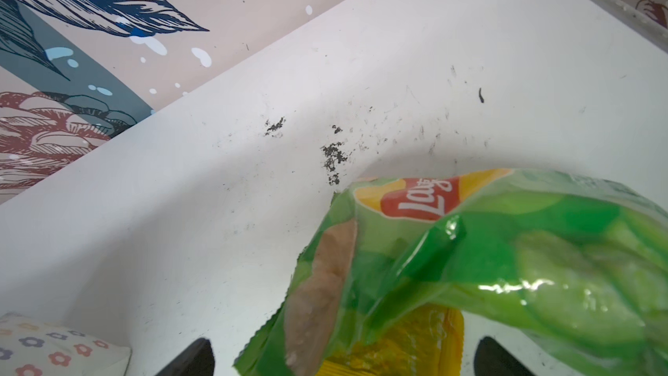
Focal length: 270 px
Tell me the distance between the camera and the flower-printed paper bag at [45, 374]. I need it in m. Answer in JSON. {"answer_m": 0.199}
Do we move right or left to line up with the flower-printed paper bag? Answer in JSON. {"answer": "left"}
Along the hand's up/down axis, how far is the flower-printed paper bag from the gripper's pointing line (m)? Answer in JSON. Positive means down. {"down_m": 0.110}
